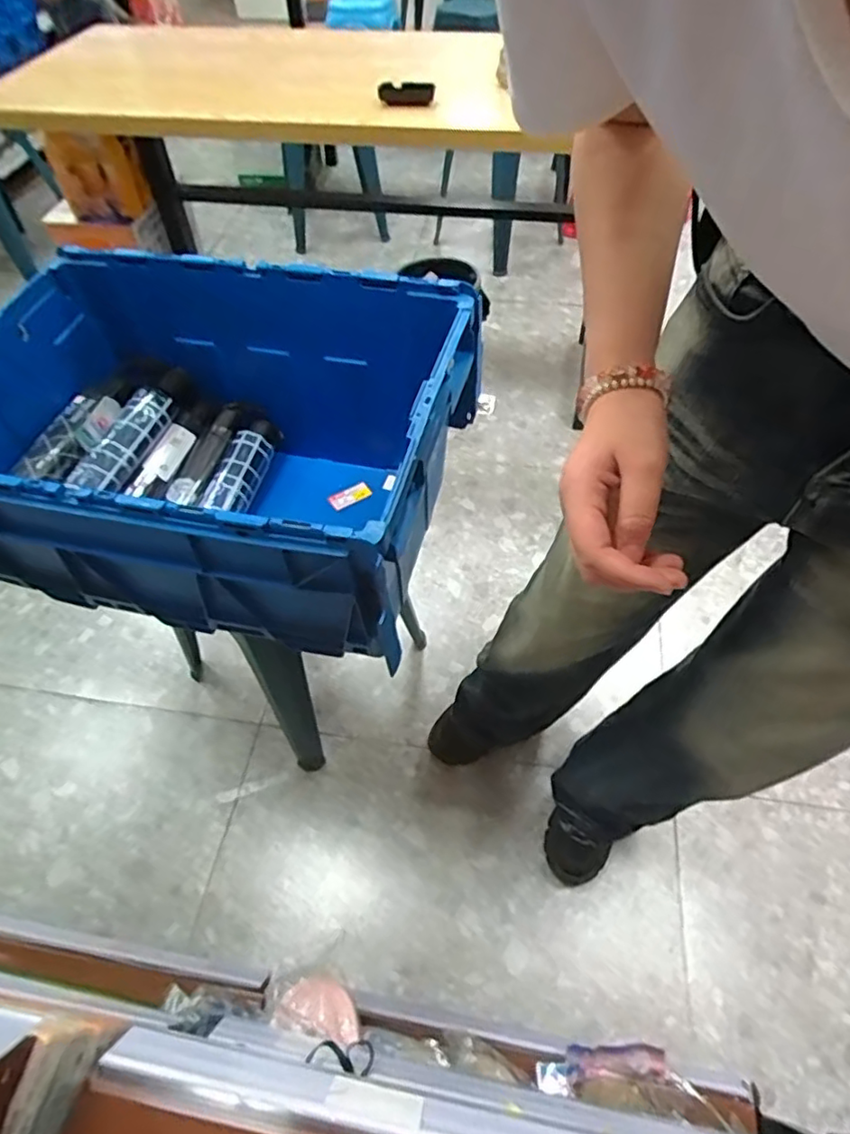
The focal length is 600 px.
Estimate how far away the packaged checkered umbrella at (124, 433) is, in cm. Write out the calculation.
Opposite edges: (182, 371), (88, 489)
Physical size ≈ 20.8 cm
Size in the image = √((182 − 88)² + (489 − 371)²) = 151 px
Distance from the camera = focal length × physical size ÷ size in the image = 600 × 20.8 ÷ 151 = 82.6 cm
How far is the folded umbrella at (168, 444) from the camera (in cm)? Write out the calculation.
Opposite edges: (201, 401), (141, 497)
Physical size ≈ 16.2 cm
Size in the image = √((201 − 141)² + (497 − 401)²) = 113 px
Distance from the camera = focal length × physical size ÷ size in the image = 600 × 16.2 ÷ 113 = 86.0 cm
